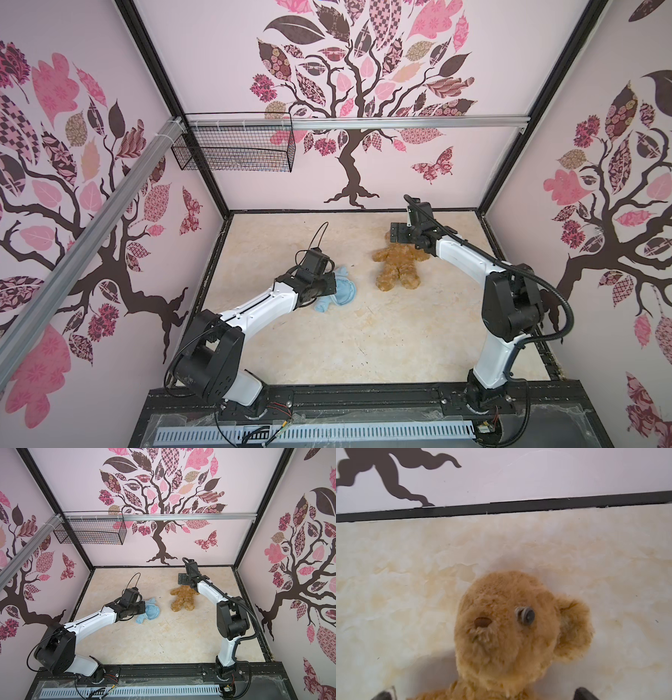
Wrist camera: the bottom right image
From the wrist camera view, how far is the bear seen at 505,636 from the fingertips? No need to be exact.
Around 6 centimeters to the bear seen at 505,636.
